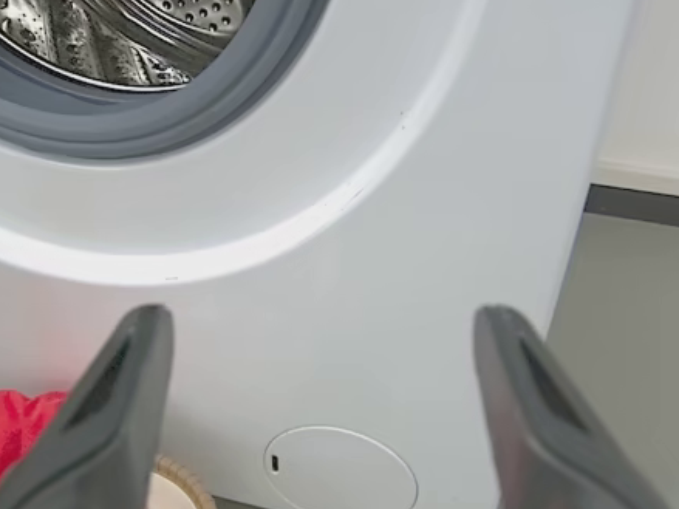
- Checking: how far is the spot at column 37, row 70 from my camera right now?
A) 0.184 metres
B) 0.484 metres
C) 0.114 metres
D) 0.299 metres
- B
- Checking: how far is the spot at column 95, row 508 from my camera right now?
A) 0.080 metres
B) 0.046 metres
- A
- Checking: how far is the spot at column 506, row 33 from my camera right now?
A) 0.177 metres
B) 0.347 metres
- B
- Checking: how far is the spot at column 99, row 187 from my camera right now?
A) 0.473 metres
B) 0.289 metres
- A
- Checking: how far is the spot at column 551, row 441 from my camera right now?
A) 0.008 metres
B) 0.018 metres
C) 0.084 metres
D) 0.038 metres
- C
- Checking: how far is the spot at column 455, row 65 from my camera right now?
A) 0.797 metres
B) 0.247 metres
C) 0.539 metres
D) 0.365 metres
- D
